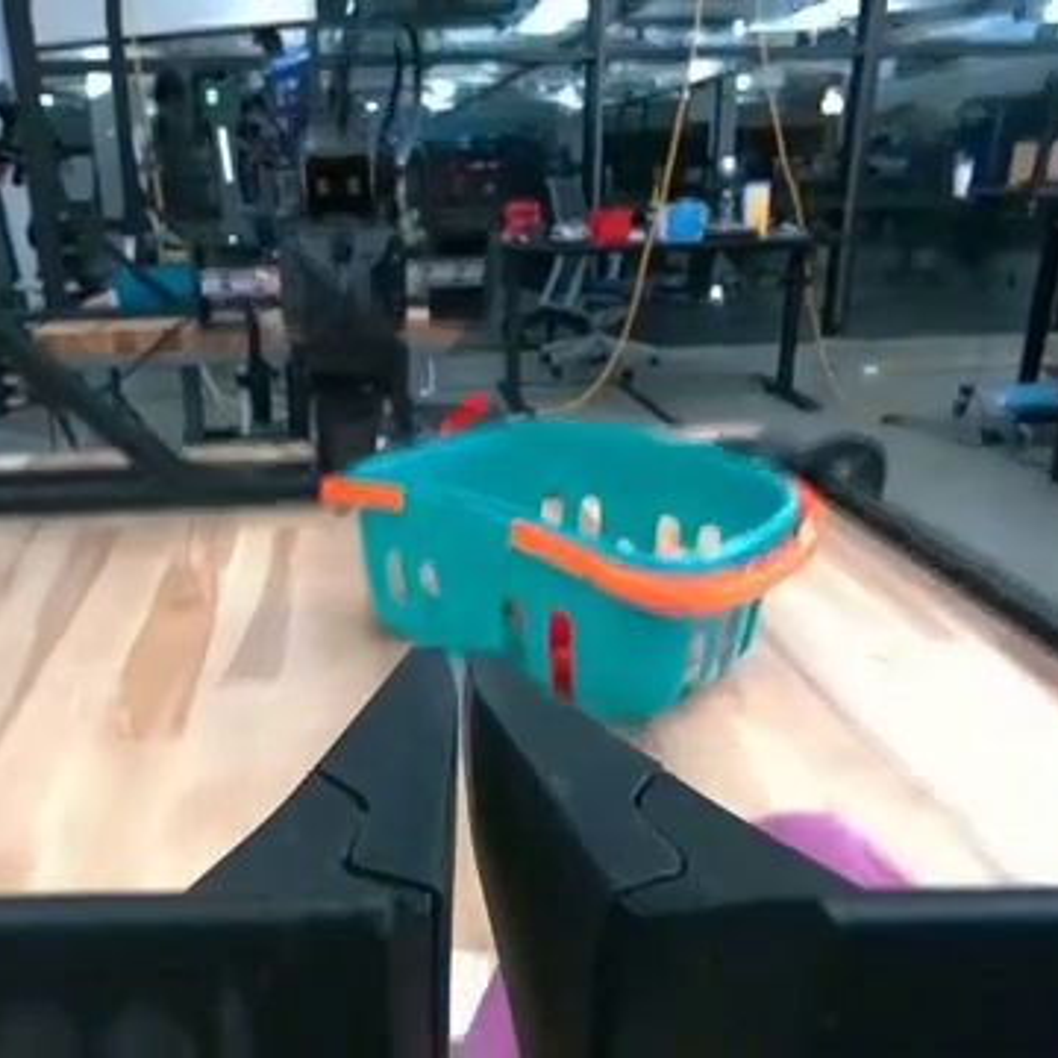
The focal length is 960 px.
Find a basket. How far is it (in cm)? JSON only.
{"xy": [580, 545], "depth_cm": 41.0}
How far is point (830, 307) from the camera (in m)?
4.858
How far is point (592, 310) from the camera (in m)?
5.072
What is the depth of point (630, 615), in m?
0.419
